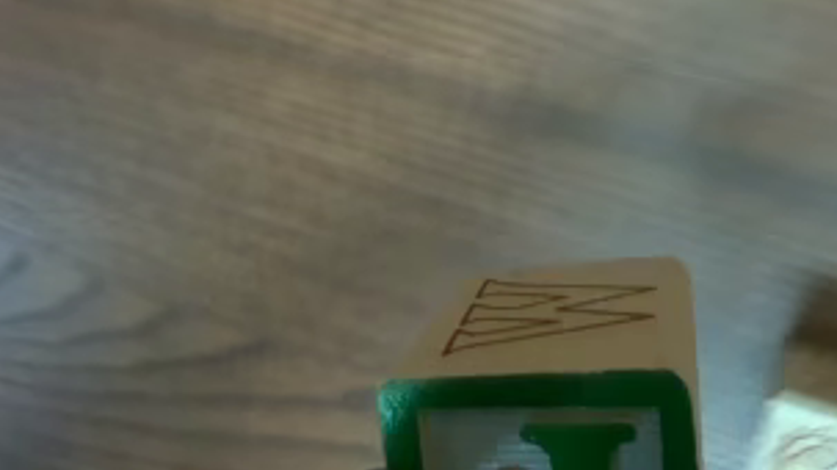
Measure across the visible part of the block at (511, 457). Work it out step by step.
Real size ≈ 2.9 cm
Edge pixels: (388, 464), (697, 448)
Apparent size = sqrt((697 - 388)^2 + (464 - 448)^2) = 309 px
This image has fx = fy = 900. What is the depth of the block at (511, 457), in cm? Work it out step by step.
Depth = focal length * real size / apparent size = 900 * 2.9 / 309 = 8.4 cm
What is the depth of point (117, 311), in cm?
28.6
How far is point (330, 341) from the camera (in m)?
0.261
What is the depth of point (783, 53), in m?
0.203
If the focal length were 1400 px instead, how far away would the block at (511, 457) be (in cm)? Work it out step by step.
Depth = focal length * real size / apparent size = 1400 * 2.9 / 309 = 13.1 cm
